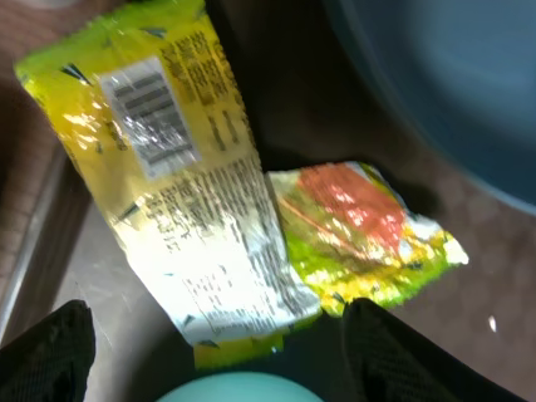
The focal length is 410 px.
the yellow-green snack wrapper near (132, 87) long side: 12.8 cm.
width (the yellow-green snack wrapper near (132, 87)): 4.9 cm.
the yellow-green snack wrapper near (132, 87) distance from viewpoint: 11.2 cm.
